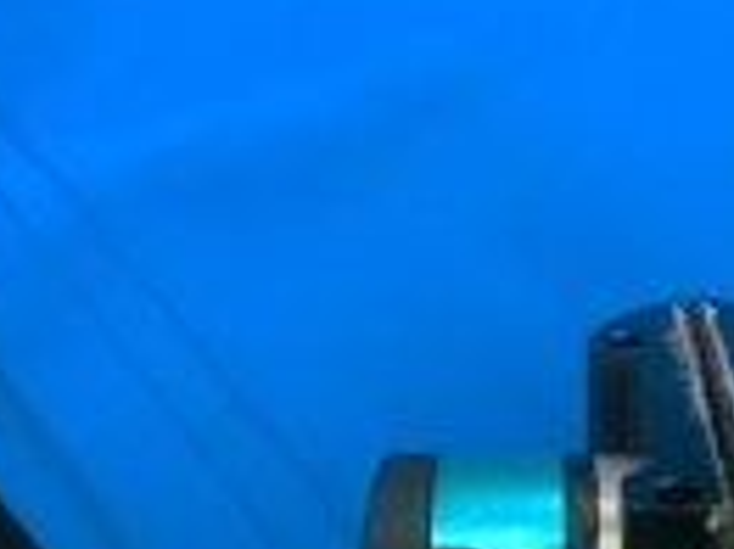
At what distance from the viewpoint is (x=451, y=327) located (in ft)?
0.606

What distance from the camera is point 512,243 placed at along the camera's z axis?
0.187 metres

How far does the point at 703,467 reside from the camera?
0.088m

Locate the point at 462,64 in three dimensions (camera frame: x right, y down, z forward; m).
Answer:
(0.015, -0.032, 0.192)

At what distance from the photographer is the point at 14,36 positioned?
19.6 cm

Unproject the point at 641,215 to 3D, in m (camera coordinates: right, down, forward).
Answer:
(0.042, -0.009, 0.185)

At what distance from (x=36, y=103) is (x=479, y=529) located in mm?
126

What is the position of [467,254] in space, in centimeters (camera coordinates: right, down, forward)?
(1.6, -0.3, 18.7)

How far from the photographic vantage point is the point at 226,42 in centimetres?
19.5

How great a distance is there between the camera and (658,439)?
0.092 m

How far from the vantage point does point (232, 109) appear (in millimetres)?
192

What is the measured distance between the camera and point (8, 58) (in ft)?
0.641

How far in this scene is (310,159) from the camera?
7.50 inches
